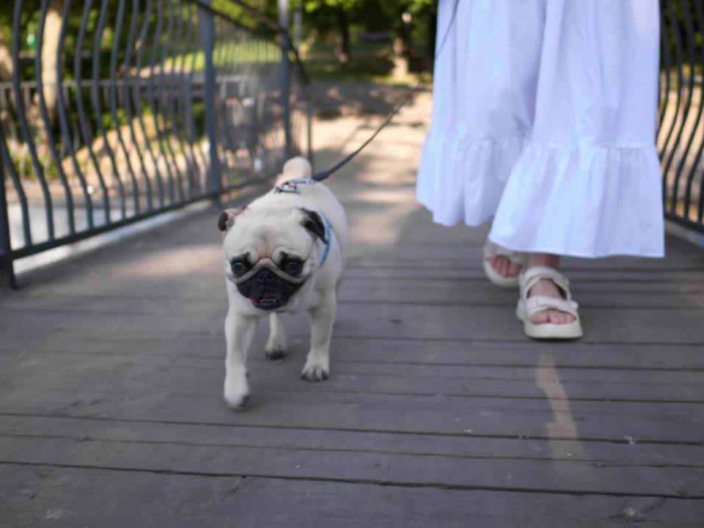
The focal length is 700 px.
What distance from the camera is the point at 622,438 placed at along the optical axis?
1.59 meters

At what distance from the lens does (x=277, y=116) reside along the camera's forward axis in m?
8.79

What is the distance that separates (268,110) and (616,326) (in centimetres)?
595

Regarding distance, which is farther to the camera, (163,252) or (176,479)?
(163,252)

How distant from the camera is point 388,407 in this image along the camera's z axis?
1.77 m

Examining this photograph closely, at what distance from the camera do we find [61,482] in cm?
140

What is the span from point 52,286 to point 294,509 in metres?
2.05

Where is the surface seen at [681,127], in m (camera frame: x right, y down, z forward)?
(1.67, -0.69, 3.60)

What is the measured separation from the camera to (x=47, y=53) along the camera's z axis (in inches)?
549

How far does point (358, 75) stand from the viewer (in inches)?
953

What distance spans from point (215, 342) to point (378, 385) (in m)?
0.63

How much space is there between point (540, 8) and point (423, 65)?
23.6 m

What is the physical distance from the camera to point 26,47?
18715 millimetres

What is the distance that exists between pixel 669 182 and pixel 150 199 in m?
7.10

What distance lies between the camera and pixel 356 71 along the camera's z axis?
2545 cm

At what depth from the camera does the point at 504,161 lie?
248 cm

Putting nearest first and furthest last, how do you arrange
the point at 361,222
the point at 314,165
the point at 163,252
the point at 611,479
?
the point at 611,479 → the point at 163,252 → the point at 361,222 → the point at 314,165

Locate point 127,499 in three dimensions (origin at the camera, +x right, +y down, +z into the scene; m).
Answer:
(-0.43, 0.45, 1.34)

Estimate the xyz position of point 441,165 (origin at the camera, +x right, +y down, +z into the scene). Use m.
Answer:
(0.34, -0.37, 2.66)

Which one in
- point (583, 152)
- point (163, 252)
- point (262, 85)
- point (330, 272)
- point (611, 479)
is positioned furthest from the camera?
point (262, 85)

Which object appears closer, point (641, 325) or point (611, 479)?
point (611, 479)

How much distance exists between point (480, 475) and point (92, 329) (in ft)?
5.01

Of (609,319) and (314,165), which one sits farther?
(314,165)
